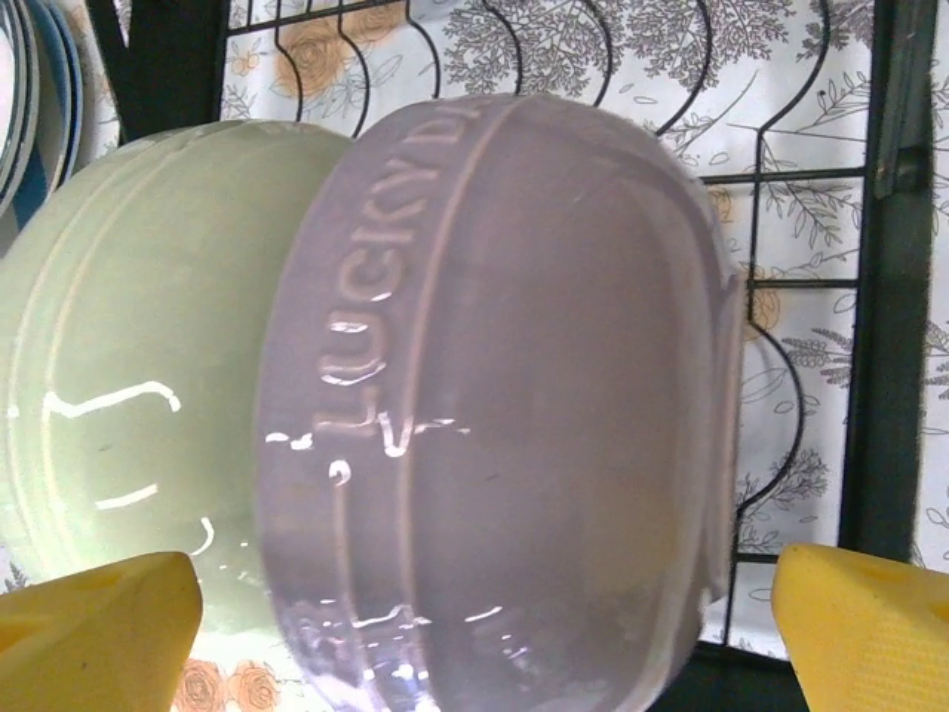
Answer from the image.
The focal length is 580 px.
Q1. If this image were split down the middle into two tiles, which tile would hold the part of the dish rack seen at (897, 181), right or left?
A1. right

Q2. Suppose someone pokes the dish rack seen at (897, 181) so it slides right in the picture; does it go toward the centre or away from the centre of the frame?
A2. away from the centre

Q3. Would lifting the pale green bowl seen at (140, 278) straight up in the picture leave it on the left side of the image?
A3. yes

